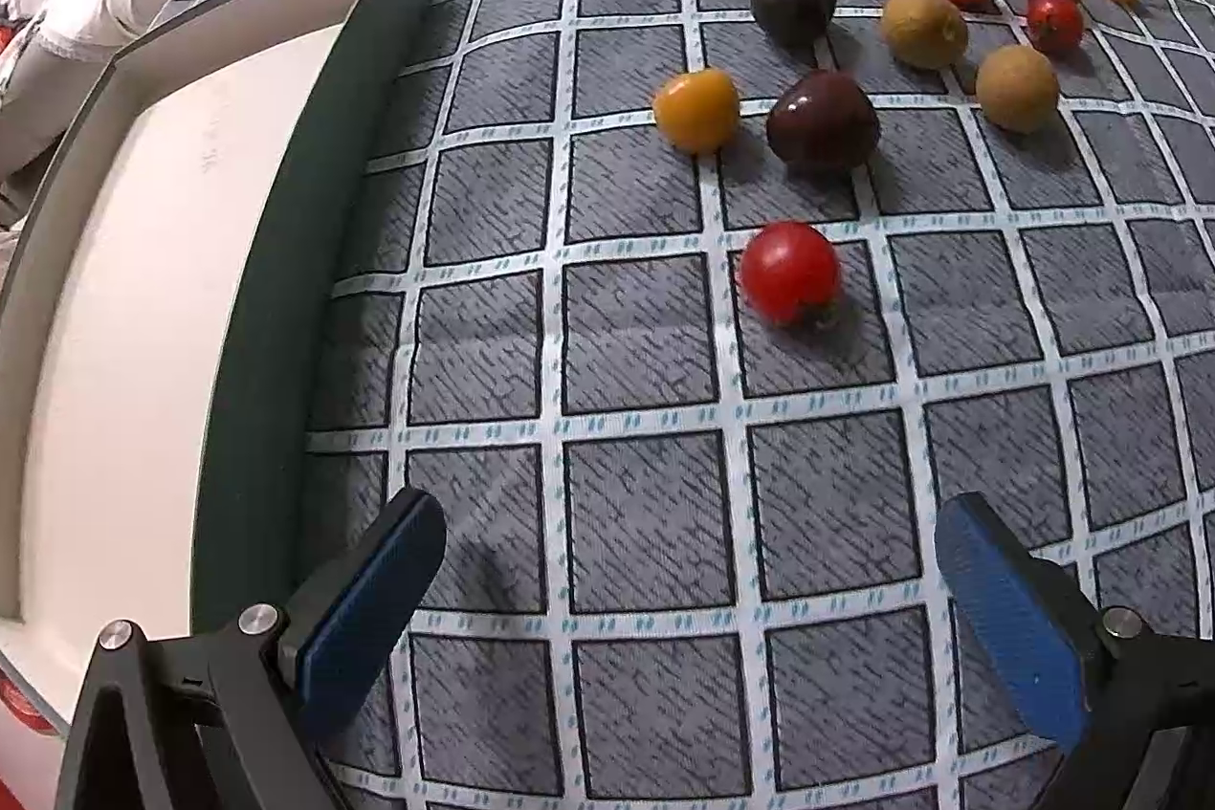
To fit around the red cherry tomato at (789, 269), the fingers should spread 2.2 cm.
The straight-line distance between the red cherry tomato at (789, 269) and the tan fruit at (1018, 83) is 9.0 cm.
